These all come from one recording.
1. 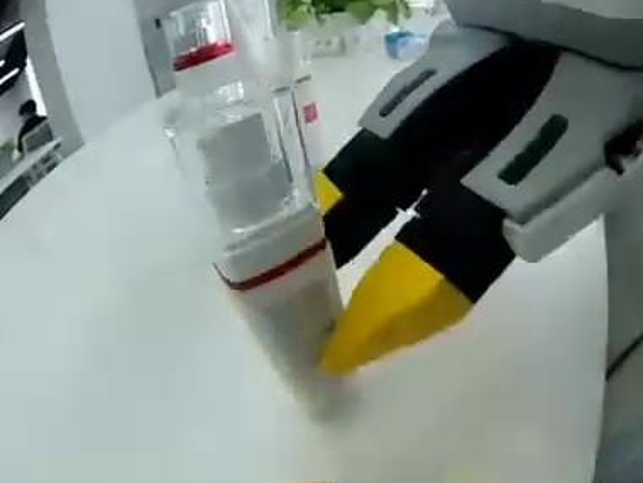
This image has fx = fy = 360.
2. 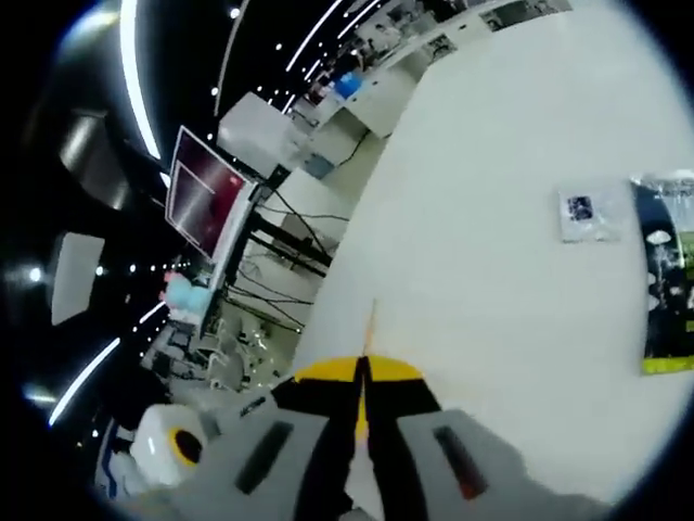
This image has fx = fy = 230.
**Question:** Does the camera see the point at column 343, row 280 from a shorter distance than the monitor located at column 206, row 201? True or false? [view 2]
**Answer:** true

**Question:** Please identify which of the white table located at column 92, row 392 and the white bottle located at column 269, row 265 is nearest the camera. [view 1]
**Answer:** the white bottle

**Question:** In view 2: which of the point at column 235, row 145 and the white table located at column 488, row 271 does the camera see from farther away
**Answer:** the point at column 235, row 145

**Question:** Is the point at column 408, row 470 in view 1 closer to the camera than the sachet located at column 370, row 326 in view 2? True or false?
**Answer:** true

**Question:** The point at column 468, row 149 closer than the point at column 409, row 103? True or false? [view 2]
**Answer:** true

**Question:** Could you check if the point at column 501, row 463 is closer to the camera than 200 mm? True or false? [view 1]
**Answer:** true

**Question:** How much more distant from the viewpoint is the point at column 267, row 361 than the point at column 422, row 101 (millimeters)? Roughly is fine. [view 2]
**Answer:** 1705 mm

